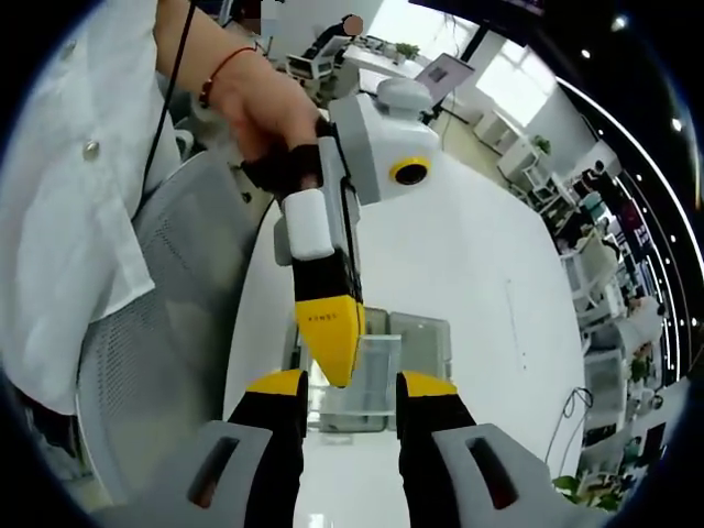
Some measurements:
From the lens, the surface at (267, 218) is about 14.1 inches away.
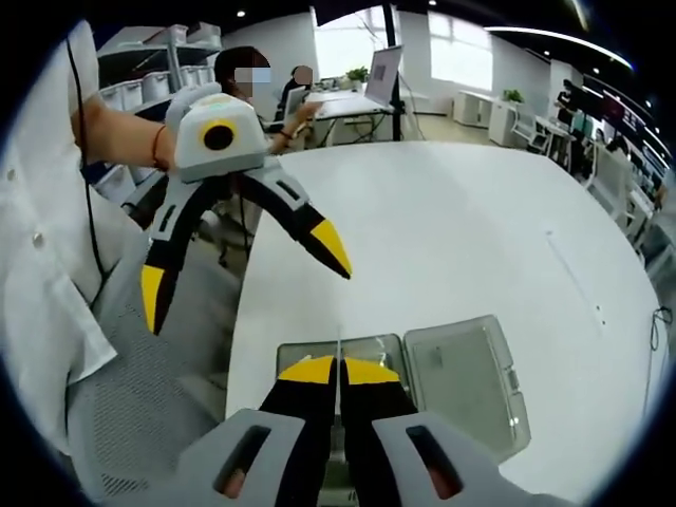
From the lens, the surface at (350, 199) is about 16.8 inches away.
